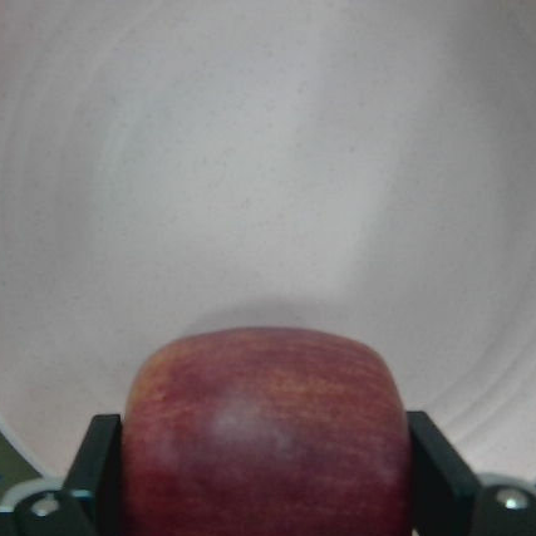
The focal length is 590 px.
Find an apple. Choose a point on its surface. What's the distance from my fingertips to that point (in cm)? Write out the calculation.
Where the fingertips would meet: at (258, 441), depth ≈ 15.9 cm
Apple: at (269, 455), depth ≈ 12.3 cm
Forward = object depth - fingertip depth = 12.3 - 15.9 = -3.6 cm
Right of the fingertips ≈ 0.0 cm
Down from the fingertips ≈ -0.6 cm
Distance = √(forward² + right² + down²) = √((-3.6)² + 0.0² + (-0.6)²) = 3.6 cm
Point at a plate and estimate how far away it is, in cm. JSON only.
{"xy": [151, 172], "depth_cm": 16.4}
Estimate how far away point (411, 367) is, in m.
0.18
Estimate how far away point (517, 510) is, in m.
0.10
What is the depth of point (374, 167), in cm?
16.7
